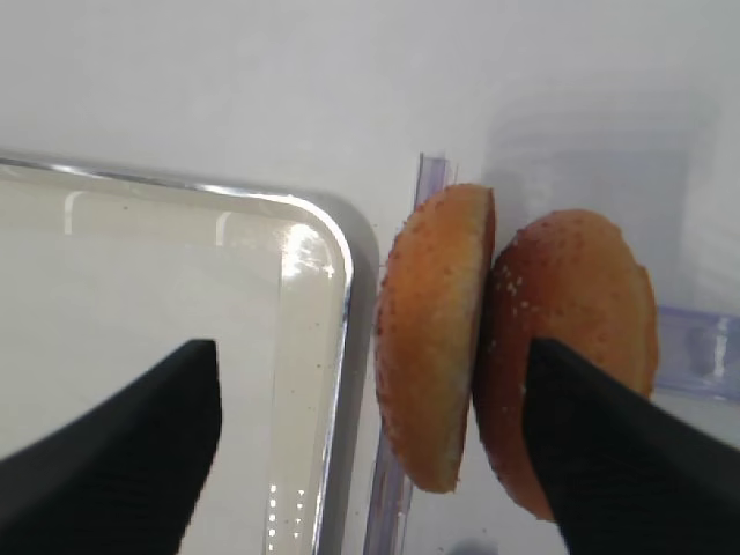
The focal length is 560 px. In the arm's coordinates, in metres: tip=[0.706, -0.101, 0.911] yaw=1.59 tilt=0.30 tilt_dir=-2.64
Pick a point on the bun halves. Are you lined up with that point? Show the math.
Bun halves: pixel (509, 346)
Where the gripper would land: (381, 353)
Error right in the image ≈ 0.033 m
Error up in the image ≈ -0.003 m
Image right, in the arm's axes = (cos(yaw), sin(yaw)) = (cos(1.59), sin(1.59)) = (-0.019, 1.000)
Image up, in the arm's axes = (-sin(yaw), cos(yaw)) = (-1.000, -0.019)
Move = error right · image right + error up · image up = 0.033 · (-0.019, 1.000) + (-0.003) · (-1.000, -0.019) = (0.002, 0.033) m
New position = tip + move = (0.706, -0.101) + (0.002, 0.033) = (0.708, -0.068) m
Distance to move = √(0.002² + 0.033²) = 0.033 m
Lined up (within 0.02 m)? 0.033 ≥ 0.02, so no
